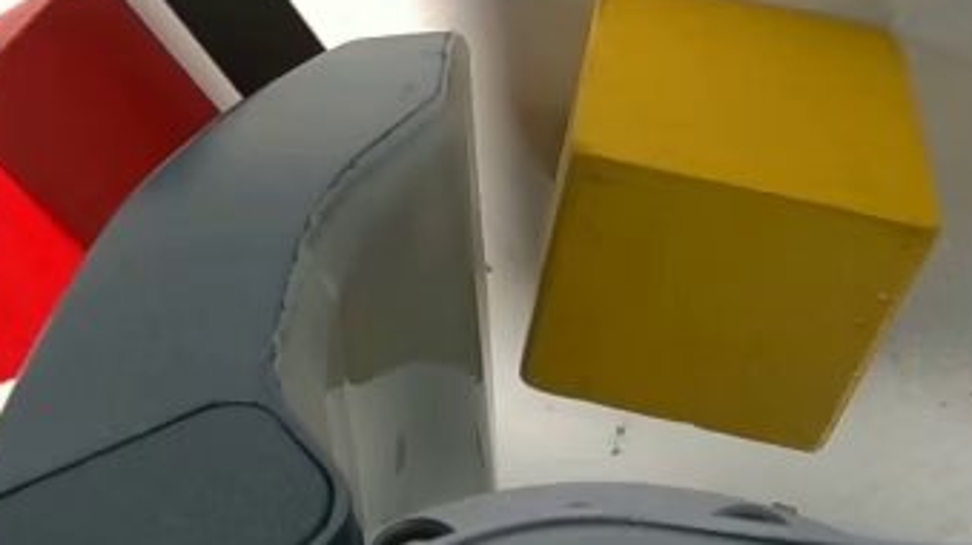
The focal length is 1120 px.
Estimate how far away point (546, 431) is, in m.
0.21
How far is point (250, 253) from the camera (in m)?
0.09
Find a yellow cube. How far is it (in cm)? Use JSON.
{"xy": [741, 239], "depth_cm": 12.1}
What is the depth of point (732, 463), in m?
0.21
